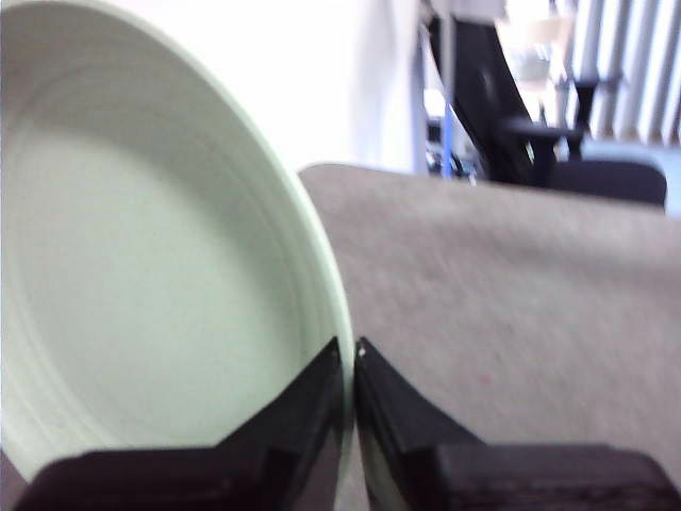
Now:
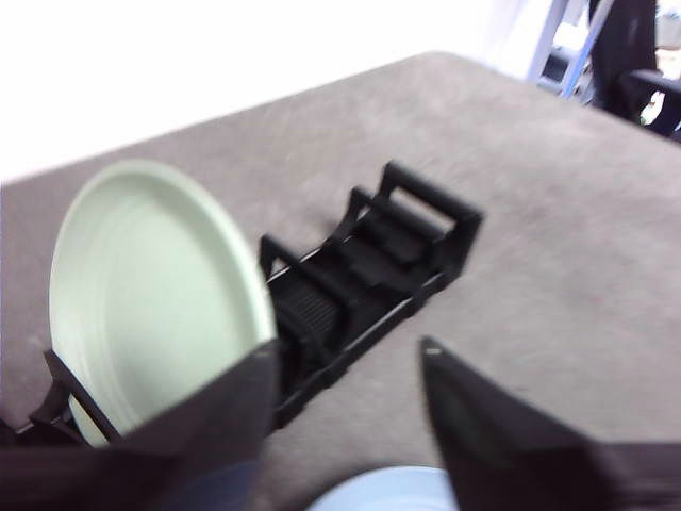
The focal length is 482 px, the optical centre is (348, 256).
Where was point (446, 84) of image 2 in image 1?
[323, 195]
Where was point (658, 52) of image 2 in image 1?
[521, 92]
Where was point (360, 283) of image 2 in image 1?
hidden
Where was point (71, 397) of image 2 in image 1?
out of view
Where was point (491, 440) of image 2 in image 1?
on the gripper
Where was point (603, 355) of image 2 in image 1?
[497, 439]
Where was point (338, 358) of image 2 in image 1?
out of view
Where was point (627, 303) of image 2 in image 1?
[512, 374]
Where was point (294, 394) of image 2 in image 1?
out of view
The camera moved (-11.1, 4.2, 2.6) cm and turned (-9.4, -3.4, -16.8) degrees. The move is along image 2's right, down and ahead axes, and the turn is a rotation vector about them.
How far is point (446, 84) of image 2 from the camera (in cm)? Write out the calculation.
In image 1: (323, 195)
Lens distortion: small
Without the rotation = (323, 195) rotated by (9.4, 3.4, 16.8) degrees = (382, 113)
Disparity in x = 382 - 446 = -64 px
Pixels from centre = 382 - 348 = 34 px
Depth = (focal length × move right - pixels from centre × move ahead) / disparity = (482 × (-11.1) - 34 × 2.6) / (-64) = (-5350.2 - 88.4) / (-64) = -5438.6 / (-64) = 85.0 cm
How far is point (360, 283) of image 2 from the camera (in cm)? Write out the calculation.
In image 1: hidden, so can't triangulate
Depth by eye ≈ 46.3 cm
